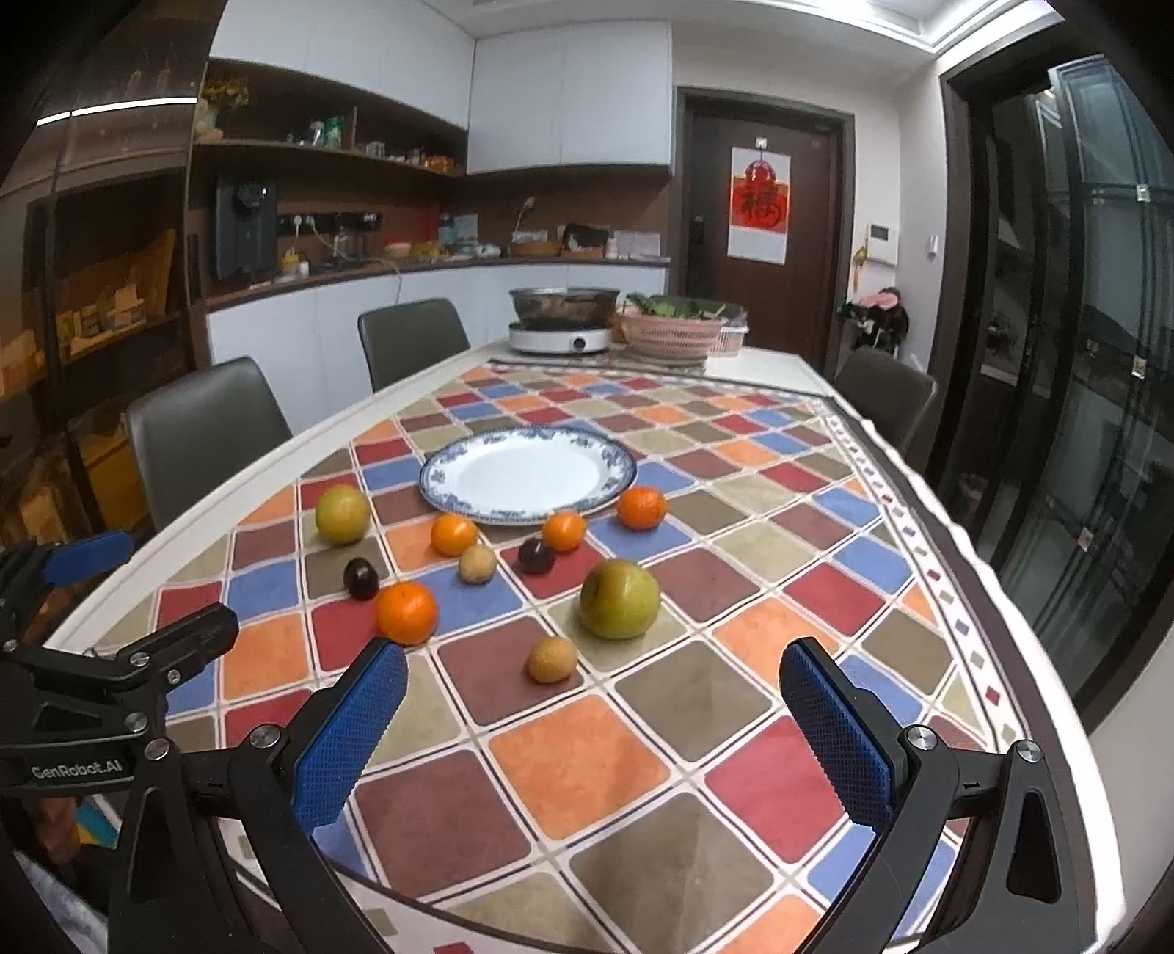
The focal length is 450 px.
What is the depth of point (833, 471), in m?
0.506
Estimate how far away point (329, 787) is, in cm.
6.3
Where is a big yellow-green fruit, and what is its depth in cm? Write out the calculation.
Pixel: (621, 594)
Edges: (580, 591), (658, 608)
Size in pixels = √((658 - 580)² + (608 - 591)²) = 80 px
True size ≈ 4.8 cm
Depth = focal length · true size / size in pixels = 450 · 4.8 / 80 = 27.0 cm
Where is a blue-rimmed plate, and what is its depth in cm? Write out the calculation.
Pixel: (511, 475)
Edges: (420, 486), (635, 465)
Size in pixels = √((635 - 420)² + (486 - 465)²) = 216 px
True size ≈ 21.5 cm
Depth = focal length · true size / size in pixels = 450 · 21.5 / 216 = 44.8 cm
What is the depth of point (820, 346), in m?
2.232
